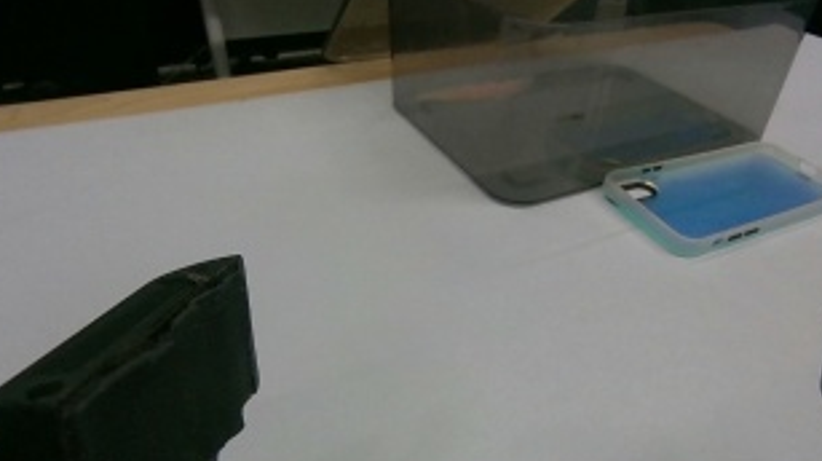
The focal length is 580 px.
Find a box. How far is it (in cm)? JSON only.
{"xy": [593, 57], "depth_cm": 28.6}
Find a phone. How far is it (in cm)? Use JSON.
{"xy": [708, 199], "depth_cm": 34.6}
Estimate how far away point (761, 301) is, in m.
0.275
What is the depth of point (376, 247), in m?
0.287
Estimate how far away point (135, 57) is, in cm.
152.1
